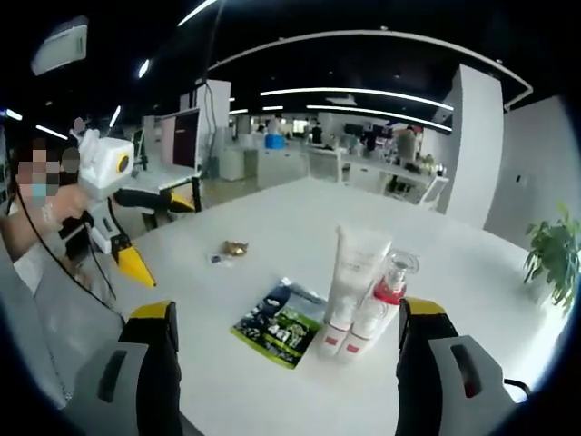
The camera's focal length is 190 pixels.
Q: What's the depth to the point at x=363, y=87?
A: 348.3 cm
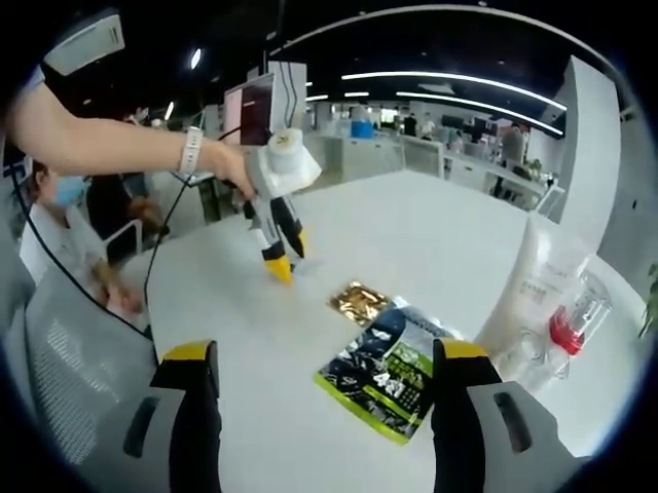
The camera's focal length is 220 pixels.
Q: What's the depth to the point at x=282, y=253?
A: 29.3 cm
